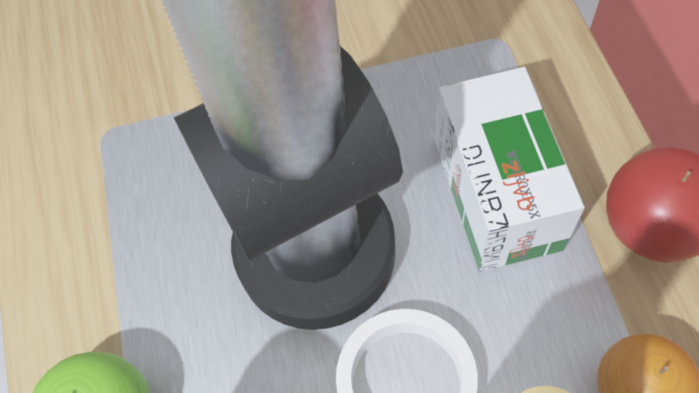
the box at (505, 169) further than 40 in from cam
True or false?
False

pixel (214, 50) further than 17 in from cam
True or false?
False

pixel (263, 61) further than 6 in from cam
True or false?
True

